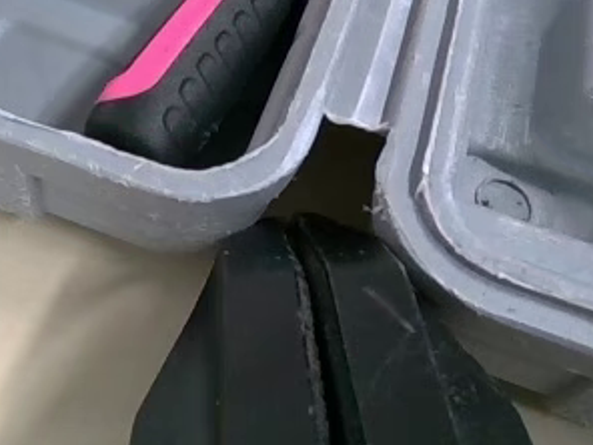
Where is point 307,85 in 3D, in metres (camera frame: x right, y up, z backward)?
(0.001, 0.015, -0.085)

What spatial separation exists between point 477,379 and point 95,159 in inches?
1.66

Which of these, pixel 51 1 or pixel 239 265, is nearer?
pixel 239 265

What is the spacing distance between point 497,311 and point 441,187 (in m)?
0.013

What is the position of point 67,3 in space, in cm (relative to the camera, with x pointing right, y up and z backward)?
(-3.2, 3.1, -10.7)

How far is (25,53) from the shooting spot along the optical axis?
0.338 feet

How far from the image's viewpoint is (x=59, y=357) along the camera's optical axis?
0.295 ft

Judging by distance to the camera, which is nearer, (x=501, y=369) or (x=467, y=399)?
(x=467, y=399)

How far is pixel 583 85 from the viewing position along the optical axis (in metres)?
0.107

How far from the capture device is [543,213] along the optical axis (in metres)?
0.107

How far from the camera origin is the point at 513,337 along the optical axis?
0.080 metres

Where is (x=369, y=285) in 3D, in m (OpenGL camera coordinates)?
(0.007, -0.006, -0.077)

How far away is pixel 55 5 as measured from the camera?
0.349 ft

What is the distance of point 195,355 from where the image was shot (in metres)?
0.072

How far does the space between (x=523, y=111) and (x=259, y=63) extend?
1.54 inches

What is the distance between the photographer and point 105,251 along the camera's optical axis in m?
0.096

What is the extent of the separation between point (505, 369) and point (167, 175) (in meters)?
0.042

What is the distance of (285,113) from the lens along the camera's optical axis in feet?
0.277

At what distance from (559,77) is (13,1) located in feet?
0.254

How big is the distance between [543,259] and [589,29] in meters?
0.047

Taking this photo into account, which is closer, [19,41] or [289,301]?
[289,301]
